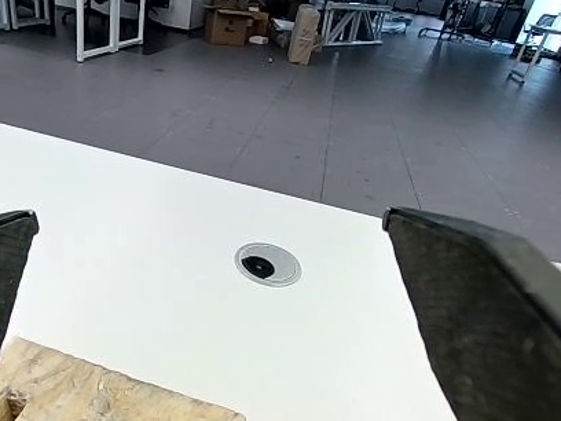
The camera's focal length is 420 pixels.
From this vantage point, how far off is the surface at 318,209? The camera sees the surface at 318,209 at a depth of 464 millimetres.
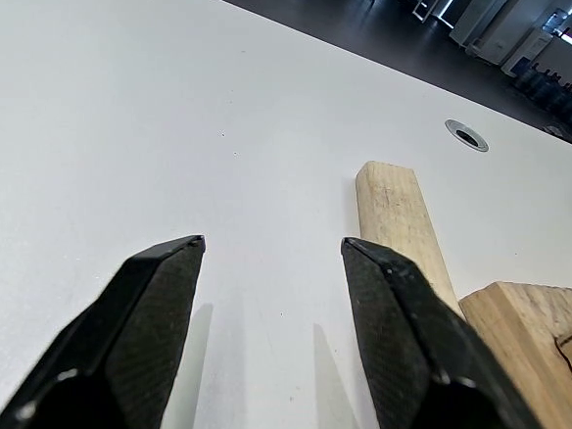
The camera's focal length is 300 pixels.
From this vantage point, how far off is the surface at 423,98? The camera sees the surface at 423,98 at a depth of 394 millimetres.
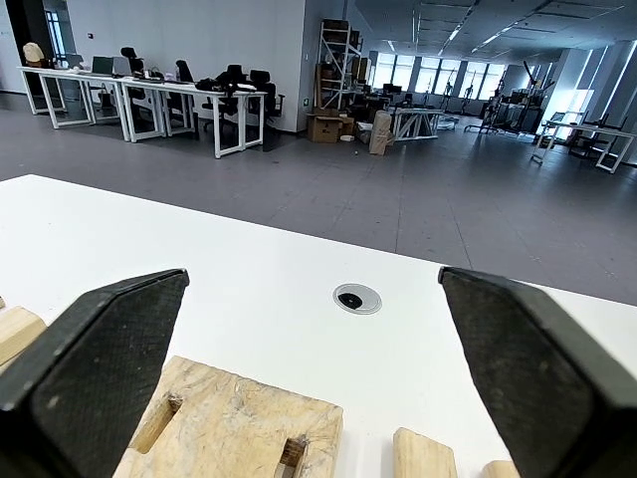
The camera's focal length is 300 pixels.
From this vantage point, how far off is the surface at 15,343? The camera sees the surface at 15,343 at a depth of 243 millimetres.
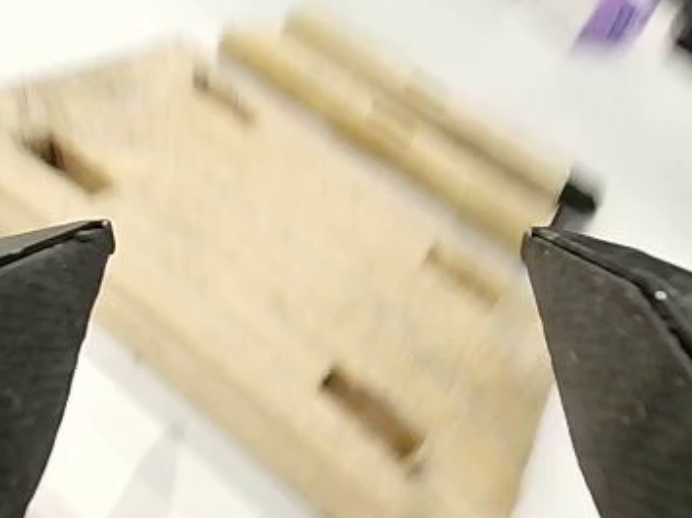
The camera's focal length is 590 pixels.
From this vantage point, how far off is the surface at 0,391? The camera sees the surface at 0,391 at a depth of 69 millimetres.
